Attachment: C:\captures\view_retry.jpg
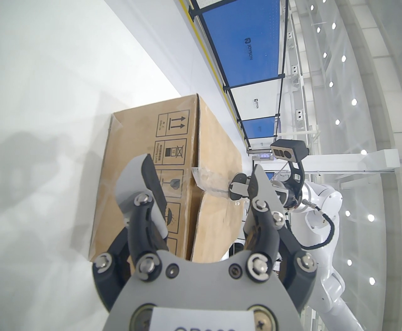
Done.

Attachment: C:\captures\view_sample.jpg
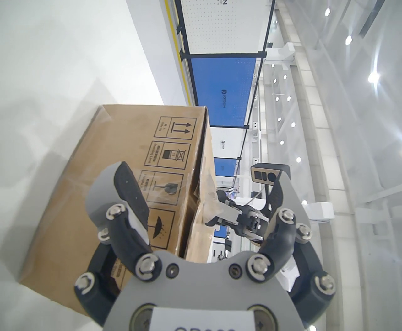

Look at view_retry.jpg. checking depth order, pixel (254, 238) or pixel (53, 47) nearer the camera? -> Should be pixel (254, 238).
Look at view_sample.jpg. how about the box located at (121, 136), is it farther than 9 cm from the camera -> yes
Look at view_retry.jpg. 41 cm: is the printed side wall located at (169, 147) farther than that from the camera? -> no
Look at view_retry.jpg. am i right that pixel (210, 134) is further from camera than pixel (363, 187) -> no
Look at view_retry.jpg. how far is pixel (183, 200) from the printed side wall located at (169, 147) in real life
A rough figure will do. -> It comes to 7 cm.
